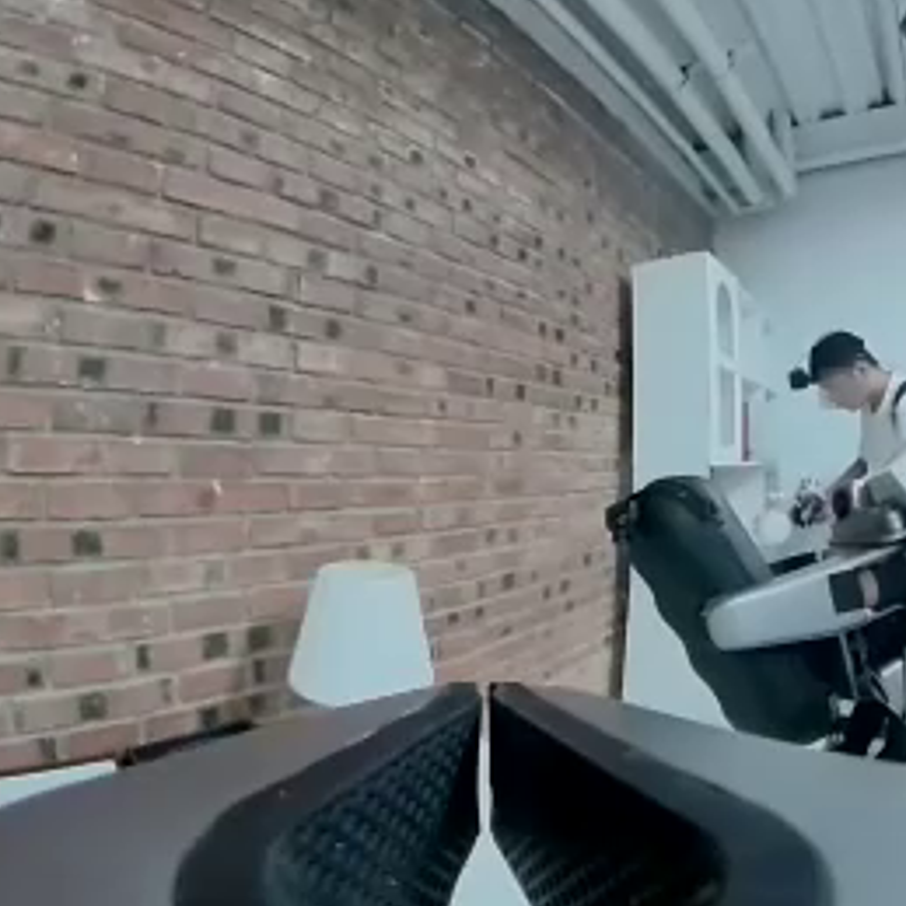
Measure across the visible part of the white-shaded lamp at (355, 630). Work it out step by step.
True span ≈ 18.4 cm
Edges: (298, 642), (422, 618)
Span in pixels = √((422 − 298)² + (642 − 618)²) = 126 px
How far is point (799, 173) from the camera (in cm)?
233.7
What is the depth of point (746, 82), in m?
1.982
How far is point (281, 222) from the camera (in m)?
0.861
